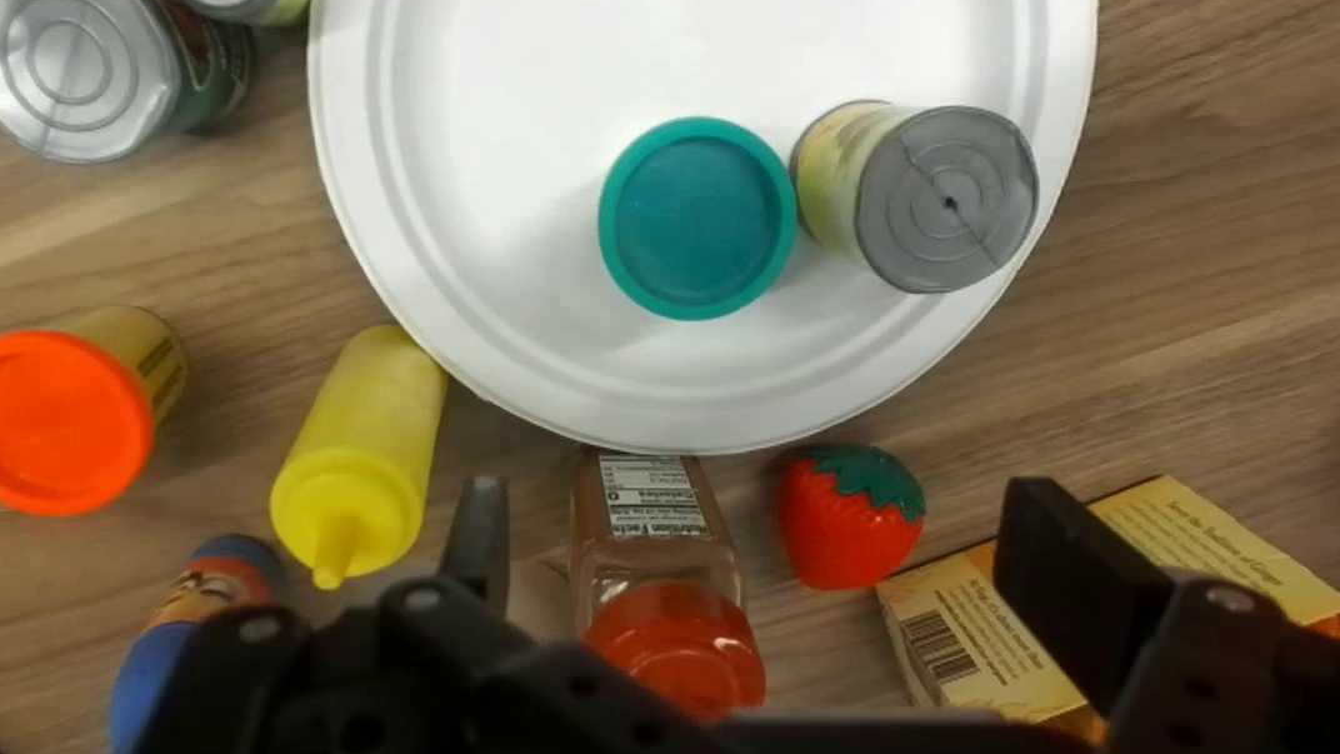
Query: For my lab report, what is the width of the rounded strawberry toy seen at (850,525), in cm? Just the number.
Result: 4.5
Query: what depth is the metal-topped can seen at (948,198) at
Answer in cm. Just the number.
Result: 22.0
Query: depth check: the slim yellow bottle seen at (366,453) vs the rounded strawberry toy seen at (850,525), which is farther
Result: rounded strawberry toy
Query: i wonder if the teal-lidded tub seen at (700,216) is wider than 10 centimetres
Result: no
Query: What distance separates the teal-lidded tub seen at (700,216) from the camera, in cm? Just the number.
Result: 23.1
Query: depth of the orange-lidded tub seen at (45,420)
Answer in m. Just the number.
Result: 0.243
